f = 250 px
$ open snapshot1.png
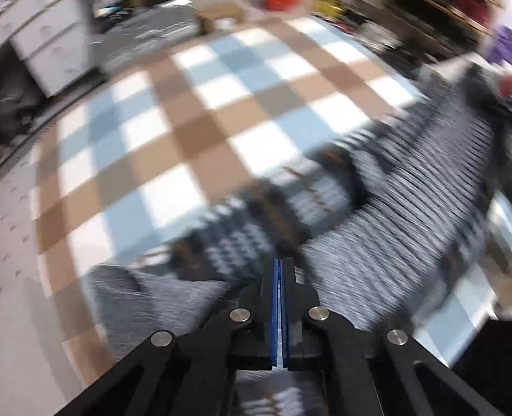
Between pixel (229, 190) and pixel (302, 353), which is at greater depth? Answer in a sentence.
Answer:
Between pixel (229, 190) and pixel (302, 353), the more distant from the lens is pixel (229, 190).
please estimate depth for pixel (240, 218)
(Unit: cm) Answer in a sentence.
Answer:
The range from the camera to pixel (240, 218) is 19.3 cm.
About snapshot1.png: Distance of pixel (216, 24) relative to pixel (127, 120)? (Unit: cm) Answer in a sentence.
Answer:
The distance separating pixel (127, 120) and pixel (216, 24) is roughly 101.2 cm.
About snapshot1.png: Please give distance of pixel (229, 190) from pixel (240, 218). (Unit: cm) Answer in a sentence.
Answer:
The 3D distance between pixel (229, 190) and pixel (240, 218) comes to 7.4 cm.
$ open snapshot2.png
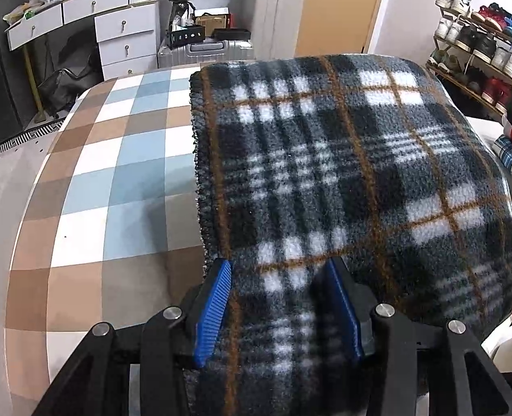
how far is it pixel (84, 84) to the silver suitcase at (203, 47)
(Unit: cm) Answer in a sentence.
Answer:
distance from pixel (84, 84) to the silver suitcase at (203, 47) is roughly 81.6 cm
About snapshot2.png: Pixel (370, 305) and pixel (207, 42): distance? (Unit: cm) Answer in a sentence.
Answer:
The vector from pixel (370, 305) to pixel (207, 42) has a length of 128.3 cm.
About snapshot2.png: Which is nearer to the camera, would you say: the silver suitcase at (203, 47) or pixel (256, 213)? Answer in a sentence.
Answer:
Between the silver suitcase at (203, 47) and pixel (256, 213), the lens is nearest to pixel (256, 213).
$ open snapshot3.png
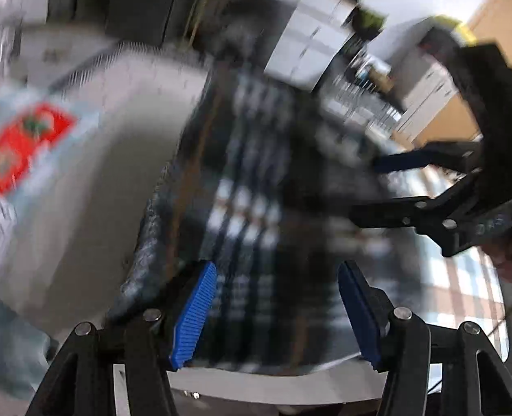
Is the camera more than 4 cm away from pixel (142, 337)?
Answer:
Yes
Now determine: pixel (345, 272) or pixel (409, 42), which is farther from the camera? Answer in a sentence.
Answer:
Of the pair pixel (345, 272) and pixel (409, 42), the one farther out is pixel (409, 42).
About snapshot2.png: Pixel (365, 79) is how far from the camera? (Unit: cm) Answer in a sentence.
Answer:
The depth of pixel (365, 79) is 12.8 cm.
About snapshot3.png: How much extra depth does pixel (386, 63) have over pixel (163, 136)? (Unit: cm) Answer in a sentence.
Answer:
The distance from the camera to pixel (386, 63) exceeds that to pixel (163, 136) by 100.2 cm.
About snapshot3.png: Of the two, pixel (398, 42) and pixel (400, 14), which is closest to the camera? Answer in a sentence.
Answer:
When pixel (398, 42) and pixel (400, 14) are compared by distance to the camera, the closer is pixel (400, 14).
